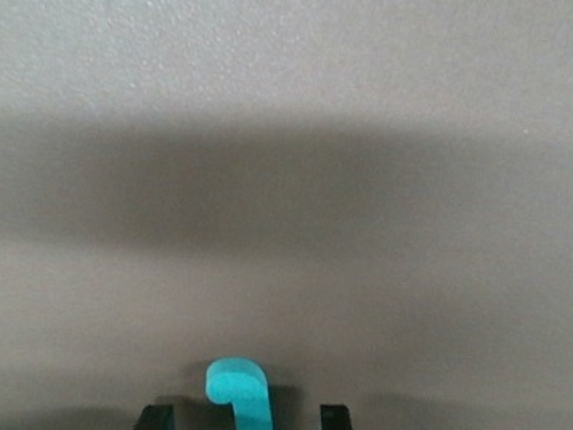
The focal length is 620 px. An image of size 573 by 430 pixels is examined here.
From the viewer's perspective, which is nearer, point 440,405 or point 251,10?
point 251,10

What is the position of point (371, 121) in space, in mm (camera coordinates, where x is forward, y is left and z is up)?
(153, -21, 23)

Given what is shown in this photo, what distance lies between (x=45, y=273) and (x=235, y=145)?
5.6 centimetres

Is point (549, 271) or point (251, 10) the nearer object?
point (251, 10)

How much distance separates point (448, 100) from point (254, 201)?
5.4cm

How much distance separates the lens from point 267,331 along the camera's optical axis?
0.162 metres

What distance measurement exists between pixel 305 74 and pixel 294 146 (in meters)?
0.018

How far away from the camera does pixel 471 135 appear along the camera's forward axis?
0.156m

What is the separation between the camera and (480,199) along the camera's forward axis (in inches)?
6.31

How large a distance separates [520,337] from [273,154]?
0.085m

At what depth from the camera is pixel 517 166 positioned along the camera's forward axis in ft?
0.522

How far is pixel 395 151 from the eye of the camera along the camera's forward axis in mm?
155

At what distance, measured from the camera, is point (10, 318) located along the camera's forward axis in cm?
15.5

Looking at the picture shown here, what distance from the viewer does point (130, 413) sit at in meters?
0.164

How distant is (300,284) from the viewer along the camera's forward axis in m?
0.160

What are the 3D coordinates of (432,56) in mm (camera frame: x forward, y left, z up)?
(151, -36, 38)

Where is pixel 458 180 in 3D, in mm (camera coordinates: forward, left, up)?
(159, -44, 9)

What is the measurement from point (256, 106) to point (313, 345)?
6.4 cm

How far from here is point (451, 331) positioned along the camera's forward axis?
0.168m
